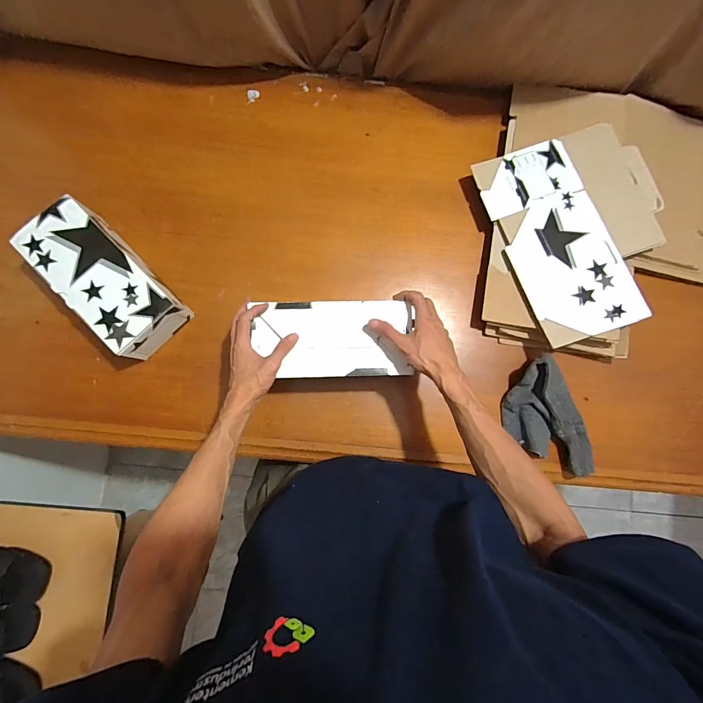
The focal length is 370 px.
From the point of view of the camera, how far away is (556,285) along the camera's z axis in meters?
0.650

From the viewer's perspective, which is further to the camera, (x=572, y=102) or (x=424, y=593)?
(x=572, y=102)

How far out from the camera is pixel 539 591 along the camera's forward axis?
233 mm

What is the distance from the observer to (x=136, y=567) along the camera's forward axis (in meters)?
0.335

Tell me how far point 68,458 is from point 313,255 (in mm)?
1089

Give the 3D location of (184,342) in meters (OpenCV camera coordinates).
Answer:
(-0.307, -0.017, 0.674)

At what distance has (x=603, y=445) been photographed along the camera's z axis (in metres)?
0.710

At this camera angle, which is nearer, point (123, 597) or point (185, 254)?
point (123, 597)

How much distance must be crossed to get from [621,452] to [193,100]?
1.071 meters

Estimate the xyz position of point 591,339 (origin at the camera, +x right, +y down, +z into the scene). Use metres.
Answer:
(0.414, -0.021, 0.632)

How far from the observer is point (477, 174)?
675mm

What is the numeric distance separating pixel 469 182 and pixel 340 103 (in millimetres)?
300

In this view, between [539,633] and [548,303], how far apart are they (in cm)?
56.0

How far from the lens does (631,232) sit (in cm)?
68.4

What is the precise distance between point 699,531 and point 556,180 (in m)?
1.411

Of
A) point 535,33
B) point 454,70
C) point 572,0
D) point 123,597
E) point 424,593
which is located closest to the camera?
point 424,593

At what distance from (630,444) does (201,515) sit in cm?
76.9

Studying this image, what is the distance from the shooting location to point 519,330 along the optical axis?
66.7cm

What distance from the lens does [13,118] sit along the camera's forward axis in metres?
0.701

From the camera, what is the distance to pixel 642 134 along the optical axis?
0.674 m

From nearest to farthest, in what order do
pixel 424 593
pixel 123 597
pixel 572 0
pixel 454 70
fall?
pixel 424 593, pixel 123 597, pixel 572 0, pixel 454 70

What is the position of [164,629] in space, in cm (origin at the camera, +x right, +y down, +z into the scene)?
(-14.2, 21.0, 27.8)
